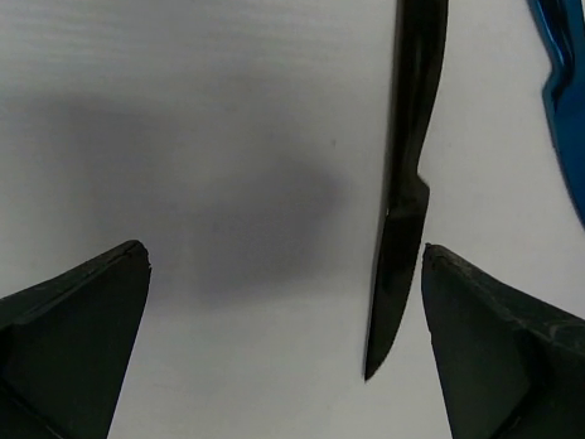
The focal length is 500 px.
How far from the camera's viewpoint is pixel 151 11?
0.492 ft

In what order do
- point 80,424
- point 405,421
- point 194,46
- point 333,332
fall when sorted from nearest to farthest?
point 80,424
point 194,46
point 333,332
point 405,421

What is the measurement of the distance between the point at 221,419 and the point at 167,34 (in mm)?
195

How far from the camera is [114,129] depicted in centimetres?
16.8

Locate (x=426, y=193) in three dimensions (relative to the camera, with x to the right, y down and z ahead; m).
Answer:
(0.056, -0.011, 0.206)

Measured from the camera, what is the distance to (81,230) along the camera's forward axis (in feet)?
0.610

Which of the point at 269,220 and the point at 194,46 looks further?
the point at 269,220

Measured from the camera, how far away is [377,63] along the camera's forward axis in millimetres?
174

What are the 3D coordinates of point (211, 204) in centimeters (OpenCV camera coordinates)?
(-3.1, -0.6, 19.1)

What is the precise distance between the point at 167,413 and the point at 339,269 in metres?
0.115

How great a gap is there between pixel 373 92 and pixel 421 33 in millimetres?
26

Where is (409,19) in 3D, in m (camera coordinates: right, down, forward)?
(0.040, -0.068, 0.164)

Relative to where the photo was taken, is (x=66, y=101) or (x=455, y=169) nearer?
(x=66, y=101)

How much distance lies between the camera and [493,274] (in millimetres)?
245

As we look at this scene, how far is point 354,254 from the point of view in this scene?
220mm

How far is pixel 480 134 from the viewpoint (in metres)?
0.199

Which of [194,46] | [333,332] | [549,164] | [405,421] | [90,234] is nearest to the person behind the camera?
[194,46]

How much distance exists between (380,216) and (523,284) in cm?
9.9

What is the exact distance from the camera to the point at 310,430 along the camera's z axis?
0.932 ft

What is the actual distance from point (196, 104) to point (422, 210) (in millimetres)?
104

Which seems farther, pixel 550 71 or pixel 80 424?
pixel 550 71

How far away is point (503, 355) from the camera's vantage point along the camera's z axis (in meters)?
0.087

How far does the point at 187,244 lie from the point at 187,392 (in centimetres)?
8.9
